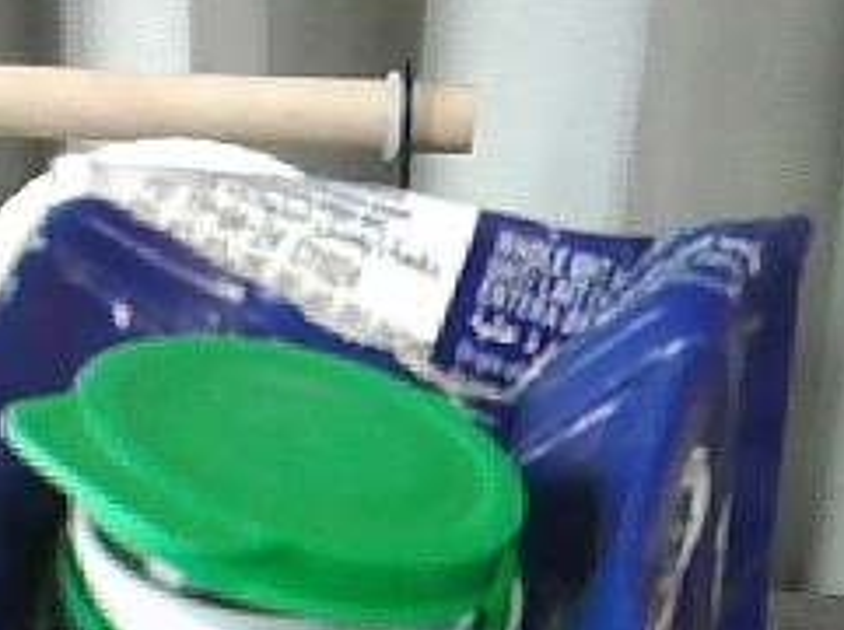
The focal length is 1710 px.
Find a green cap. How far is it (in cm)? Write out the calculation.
Pixel: (309, 484)
Edges: (10, 409), (513, 535)
Size in pixels = sqrt((513 - 10)**2 + (535 - 409)**2) = 519 px
Real size ~ 2.9 cm
Depth = focal length * real size / size in pixels = 1710 * 2.9 / 519 = 9.6 cm
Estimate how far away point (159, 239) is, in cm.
12.2
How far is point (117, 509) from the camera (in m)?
0.09
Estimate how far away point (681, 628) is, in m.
0.11
